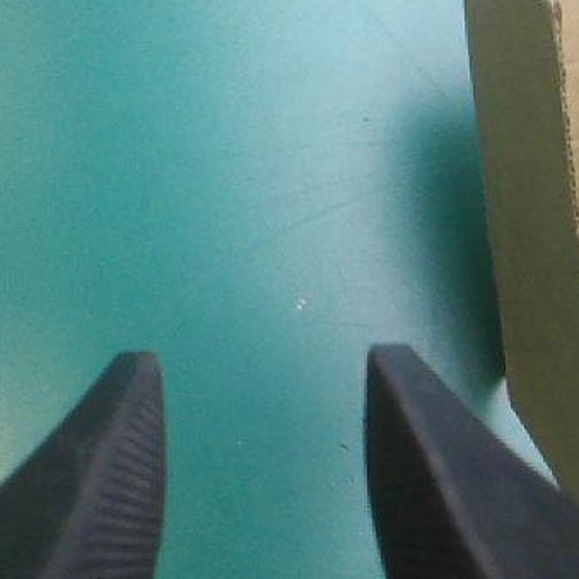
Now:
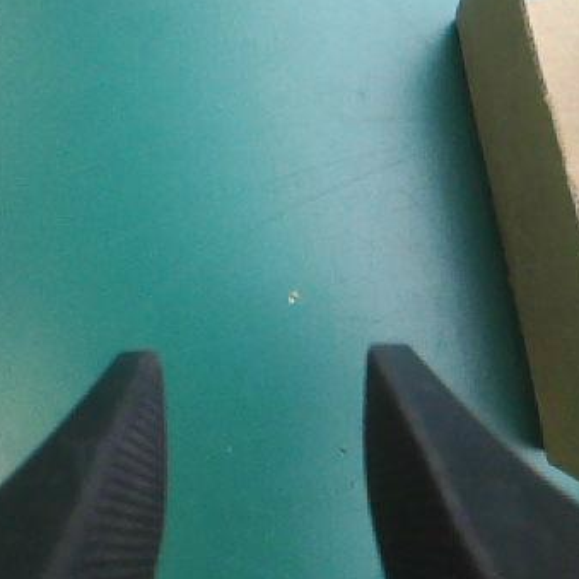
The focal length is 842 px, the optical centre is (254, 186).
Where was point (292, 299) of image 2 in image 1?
[300, 305]
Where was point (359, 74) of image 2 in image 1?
[363, 102]
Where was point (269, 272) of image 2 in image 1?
[278, 280]
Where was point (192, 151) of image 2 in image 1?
[210, 169]
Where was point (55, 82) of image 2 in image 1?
[88, 105]
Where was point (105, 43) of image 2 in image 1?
[134, 71]
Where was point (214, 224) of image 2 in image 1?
[229, 236]
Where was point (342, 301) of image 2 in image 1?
[345, 308]
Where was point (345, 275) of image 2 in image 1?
[348, 284]
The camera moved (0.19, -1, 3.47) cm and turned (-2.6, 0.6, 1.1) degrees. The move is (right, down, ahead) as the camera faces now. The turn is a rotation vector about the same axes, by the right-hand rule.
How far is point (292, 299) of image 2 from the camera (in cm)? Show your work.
Match in image 1: (300, 305)
Lens distortion: small
With the camera's turn undone = (300, 305) rotated by (2.6, -0.6, -1.1) degrees = (293, 265)
Parallax in y = 265 - 299 = -34 px
Pixels from centre = 265 - 186 = 79 px
Depth = (focal length · move down - pixels from centre · move ahead) / parallax = (842 · (-1) - 79 · 3.47) / (-34) = (-842 - 274.13) / (-34) = -1116.13 / (-34) = 32.8 cm
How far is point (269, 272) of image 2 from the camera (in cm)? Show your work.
Match in image 1: (278, 280)
Lens distortion: small
With the camera's turn undone = (278, 280) rotated by (2.6, -0.6, -1.1) degrees = (271, 241)
Parallax in y = 241 - 272 = -31 px
Pixels from centre = 241 - 186 = 55 px
Depth = (focal length · move down - pixels from centre · move ahead) / parallax = (842 · (-1) - 55 · 3.47) / (-31) = (-842 - 190.85) / (-31) = -1032.85 / (-31) = 33.3 cm
